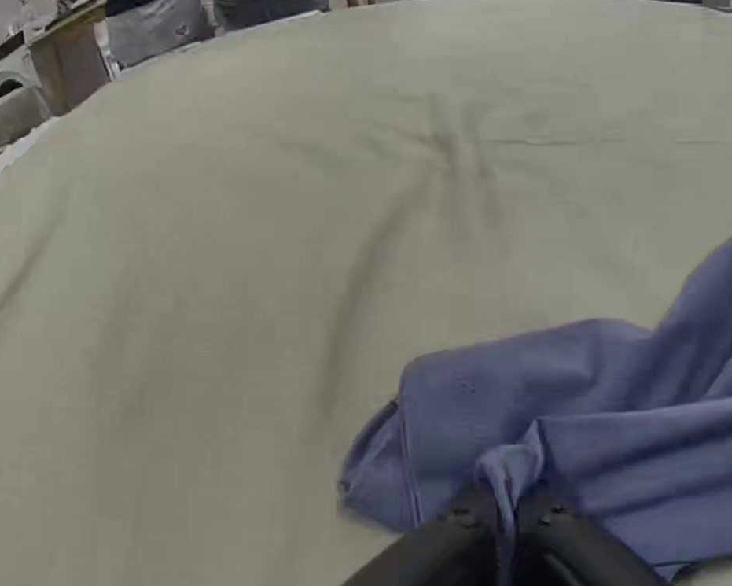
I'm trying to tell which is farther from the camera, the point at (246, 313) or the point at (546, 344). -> the point at (246, 313)
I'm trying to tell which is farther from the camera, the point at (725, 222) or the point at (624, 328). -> the point at (725, 222)
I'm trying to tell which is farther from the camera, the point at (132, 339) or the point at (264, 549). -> the point at (132, 339)
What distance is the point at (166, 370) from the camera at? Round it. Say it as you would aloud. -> seven inches
